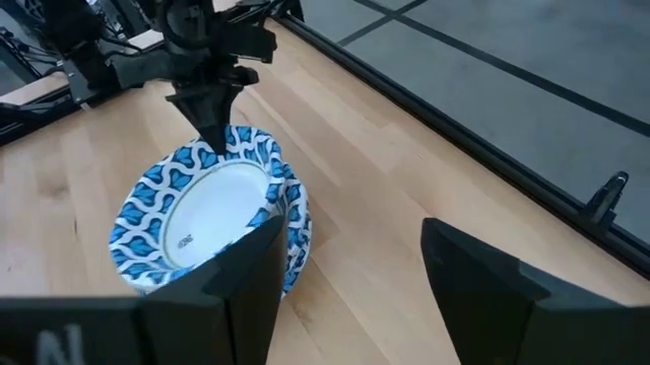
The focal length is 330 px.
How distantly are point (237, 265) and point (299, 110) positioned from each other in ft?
1.581

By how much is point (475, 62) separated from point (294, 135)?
1846 millimetres

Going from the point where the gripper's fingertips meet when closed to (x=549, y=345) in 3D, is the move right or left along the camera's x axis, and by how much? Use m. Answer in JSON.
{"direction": "right", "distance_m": 0.028}

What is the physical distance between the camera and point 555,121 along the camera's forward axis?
157.9 centimetres

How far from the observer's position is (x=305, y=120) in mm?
518

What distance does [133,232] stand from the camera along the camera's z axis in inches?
12.70

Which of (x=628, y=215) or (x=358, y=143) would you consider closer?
(x=358, y=143)

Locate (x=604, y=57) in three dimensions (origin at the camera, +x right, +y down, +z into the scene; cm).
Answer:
(153.3, -68.6, 178.9)

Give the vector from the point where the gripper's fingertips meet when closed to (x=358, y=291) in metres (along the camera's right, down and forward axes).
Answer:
(0.025, 0.095, 0.234)

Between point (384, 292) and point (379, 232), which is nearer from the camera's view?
point (384, 292)

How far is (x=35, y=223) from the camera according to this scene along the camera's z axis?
477 mm

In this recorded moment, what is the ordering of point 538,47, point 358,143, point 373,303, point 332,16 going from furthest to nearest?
point 332,16, point 538,47, point 358,143, point 373,303

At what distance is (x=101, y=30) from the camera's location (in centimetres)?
58.6

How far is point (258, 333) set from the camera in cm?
7.7

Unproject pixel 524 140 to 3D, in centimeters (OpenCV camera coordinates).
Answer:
(94.1, -19.9, 154.2)

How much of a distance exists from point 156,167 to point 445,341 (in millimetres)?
344

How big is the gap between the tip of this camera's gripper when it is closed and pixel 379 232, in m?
0.280

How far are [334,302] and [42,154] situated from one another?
0.584 m

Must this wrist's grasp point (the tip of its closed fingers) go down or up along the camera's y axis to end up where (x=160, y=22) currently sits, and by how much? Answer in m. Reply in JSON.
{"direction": "up", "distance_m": 0.173}

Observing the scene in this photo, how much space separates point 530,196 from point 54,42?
746mm

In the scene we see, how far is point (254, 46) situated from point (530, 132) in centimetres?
162.5

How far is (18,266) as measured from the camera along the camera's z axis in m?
0.436

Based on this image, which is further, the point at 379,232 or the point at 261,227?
the point at 379,232

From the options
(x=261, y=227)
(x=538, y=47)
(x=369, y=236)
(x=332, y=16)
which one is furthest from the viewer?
(x=332, y=16)

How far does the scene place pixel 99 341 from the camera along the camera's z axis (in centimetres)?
3.6

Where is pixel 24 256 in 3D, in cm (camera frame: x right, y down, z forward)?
(-40.5, 10.0, 44.5)

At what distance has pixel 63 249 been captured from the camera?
1.444 ft
